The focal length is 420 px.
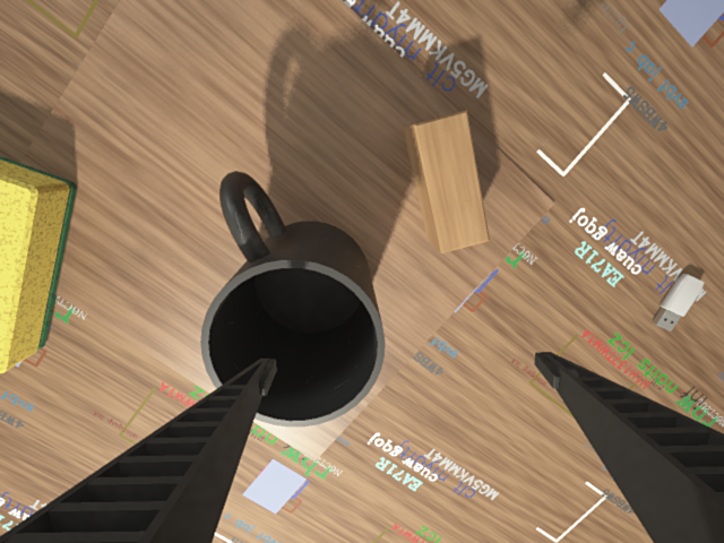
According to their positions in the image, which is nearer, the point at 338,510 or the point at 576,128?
the point at 576,128

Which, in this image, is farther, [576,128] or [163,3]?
[576,128]

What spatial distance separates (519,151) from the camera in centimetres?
24.3

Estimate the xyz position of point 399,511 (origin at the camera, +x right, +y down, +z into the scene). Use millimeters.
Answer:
(28, 180, 311)

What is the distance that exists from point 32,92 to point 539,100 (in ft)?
0.91

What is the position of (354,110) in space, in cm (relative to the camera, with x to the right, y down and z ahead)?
(-0.4, -9.0, 23.1)

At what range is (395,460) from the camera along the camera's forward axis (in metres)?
0.30

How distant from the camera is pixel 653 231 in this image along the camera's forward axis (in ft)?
0.85

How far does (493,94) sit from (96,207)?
0.771ft

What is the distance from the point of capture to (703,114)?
243mm

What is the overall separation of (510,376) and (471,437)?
5.4 centimetres

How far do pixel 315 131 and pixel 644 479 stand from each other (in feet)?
0.69

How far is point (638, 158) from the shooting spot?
0.25 meters

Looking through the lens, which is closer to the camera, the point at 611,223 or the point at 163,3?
the point at 163,3

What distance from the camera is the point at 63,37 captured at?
0.22 meters

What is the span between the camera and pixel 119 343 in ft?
0.87

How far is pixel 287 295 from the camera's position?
25.5cm

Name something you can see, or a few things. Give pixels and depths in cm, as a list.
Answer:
- mug [294,312]: 25.8 cm
- plug [678,301]: 26.6 cm
- block [447,181]: 20.7 cm
